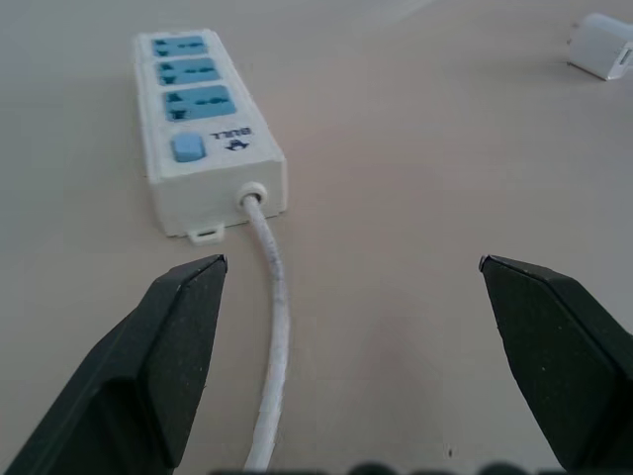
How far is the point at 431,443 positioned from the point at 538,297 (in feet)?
0.20

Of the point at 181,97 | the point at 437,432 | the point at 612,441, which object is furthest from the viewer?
the point at 181,97

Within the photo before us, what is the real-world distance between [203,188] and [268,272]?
0.147 ft

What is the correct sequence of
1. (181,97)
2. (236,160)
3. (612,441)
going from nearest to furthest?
1. (612,441)
2. (236,160)
3. (181,97)

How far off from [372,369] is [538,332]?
67 mm

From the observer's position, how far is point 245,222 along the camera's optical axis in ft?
0.61

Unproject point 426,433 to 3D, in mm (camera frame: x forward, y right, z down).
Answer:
(116, 33, 58)

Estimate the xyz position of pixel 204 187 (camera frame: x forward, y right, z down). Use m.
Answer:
(0.162, -0.047, -0.022)

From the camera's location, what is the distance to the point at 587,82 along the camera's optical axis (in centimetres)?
31.9

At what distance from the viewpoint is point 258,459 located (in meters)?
0.11

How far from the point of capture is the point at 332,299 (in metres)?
0.16

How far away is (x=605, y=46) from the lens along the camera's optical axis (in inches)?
12.17

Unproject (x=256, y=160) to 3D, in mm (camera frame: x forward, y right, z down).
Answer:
(163, -25, -33)

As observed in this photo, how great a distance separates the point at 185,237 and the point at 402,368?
0.11 metres

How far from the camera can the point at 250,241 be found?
18.1 centimetres

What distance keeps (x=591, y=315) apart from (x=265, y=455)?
3.54 inches

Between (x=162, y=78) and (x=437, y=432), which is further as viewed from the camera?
(x=162, y=78)

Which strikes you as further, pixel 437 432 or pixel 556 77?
pixel 556 77

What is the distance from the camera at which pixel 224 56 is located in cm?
23.2

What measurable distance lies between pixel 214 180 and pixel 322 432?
0.340 ft

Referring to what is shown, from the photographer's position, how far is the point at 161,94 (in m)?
0.20

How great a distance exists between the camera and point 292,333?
14.4cm
